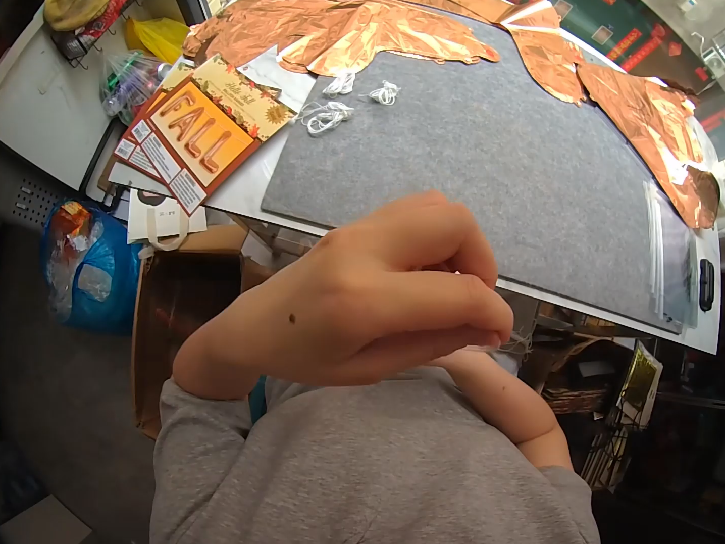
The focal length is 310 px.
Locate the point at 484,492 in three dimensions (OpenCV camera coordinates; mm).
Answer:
(98, 190, 199)

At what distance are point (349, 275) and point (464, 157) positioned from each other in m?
0.278

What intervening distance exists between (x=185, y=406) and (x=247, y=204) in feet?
0.696

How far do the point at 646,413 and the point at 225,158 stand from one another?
112.7cm

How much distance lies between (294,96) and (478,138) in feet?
0.765

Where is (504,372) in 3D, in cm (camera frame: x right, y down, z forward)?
(16.5, 12.0, 32.3)

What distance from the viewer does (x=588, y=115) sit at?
0.351 metres

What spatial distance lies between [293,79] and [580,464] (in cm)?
102.6

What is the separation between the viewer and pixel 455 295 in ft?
0.348

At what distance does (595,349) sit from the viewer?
1.974 feet

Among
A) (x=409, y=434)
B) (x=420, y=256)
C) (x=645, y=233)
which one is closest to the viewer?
(x=420, y=256)

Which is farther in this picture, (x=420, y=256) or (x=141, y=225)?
(x=141, y=225)

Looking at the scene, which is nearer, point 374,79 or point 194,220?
point 374,79

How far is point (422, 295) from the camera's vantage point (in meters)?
0.105

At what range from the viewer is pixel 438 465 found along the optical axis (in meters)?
0.233

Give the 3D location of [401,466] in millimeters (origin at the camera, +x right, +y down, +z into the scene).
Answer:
(29, 167, 227)

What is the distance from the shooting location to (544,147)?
0.334 metres

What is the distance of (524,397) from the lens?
31.0 cm

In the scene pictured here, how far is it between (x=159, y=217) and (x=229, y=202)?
0.530 meters

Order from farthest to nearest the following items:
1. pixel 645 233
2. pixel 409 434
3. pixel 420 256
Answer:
pixel 645 233 > pixel 409 434 > pixel 420 256

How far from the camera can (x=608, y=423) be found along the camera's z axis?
556 millimetres

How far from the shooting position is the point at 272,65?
339 mm

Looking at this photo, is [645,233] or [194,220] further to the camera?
[194,220]
